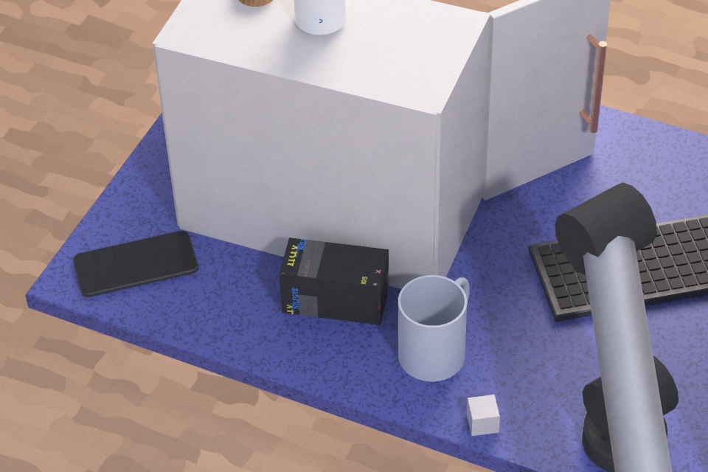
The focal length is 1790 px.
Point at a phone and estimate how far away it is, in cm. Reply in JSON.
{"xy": [135, 263], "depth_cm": 241.4}
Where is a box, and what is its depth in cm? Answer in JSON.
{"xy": [334, 281], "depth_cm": 229.3}
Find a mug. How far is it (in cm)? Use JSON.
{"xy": [433, 343], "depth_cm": 222.1}
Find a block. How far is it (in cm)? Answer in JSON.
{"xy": [483, 415], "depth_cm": 219.7}
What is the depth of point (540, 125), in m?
2.436
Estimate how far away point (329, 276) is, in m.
2.297
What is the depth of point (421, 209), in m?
2.256
